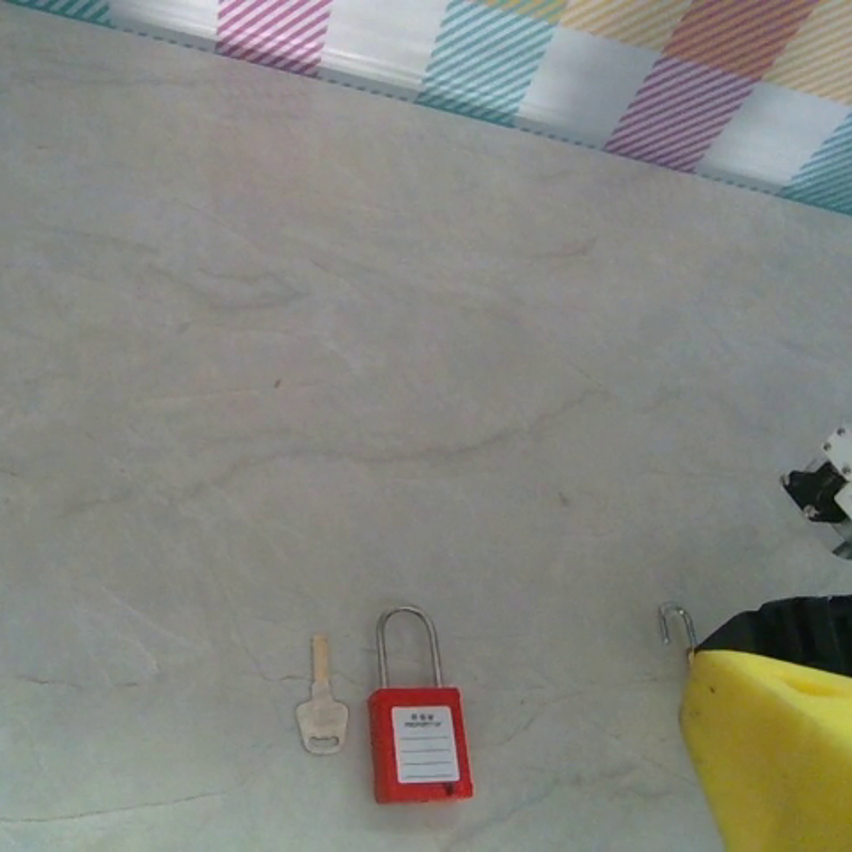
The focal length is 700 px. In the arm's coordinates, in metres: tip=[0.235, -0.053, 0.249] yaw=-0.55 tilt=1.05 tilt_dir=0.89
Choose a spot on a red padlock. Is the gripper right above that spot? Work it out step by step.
Red padlock: pixel (419, 753)
Where the gripper would land: (203, 823)
Gap right in the picture ≈ 0.088 m
Gap up in the picture ≈ 0.026 m
Picture right, in the arm's axes = (cos(yaw), sin(yaw)) = (cos(-0.55), sin(-0.55)) = (0.853, -0.523)
Picture up, in the arm's axes = (-sin(yaw), cos(yaw)) = (0.523, 0.853)
Move = gap right × picture right + gap up × picture up = 0.088 × (0.853, -0.523) + 0.026 × (0.523, 0.853) = (0.089, -0.024) m
Target = tip + move = (0.235, -0.053) + (0.089, -0.024) = (0.324, -0.077) m
Distance to move = √(0.089² + (-0.024)²) = 0.092 m
Lined up (within 0.02 m)? 0.092 ≥ 0.02, so no
